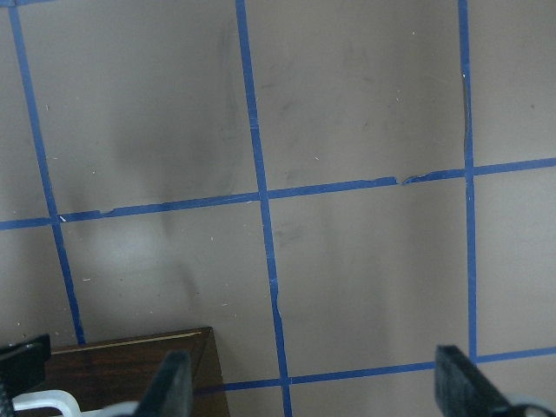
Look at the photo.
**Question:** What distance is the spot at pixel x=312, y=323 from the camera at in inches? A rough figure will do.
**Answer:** 20 in

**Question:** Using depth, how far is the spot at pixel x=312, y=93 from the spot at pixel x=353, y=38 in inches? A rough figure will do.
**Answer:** 3 in

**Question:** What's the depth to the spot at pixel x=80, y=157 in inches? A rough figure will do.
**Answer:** 18 in

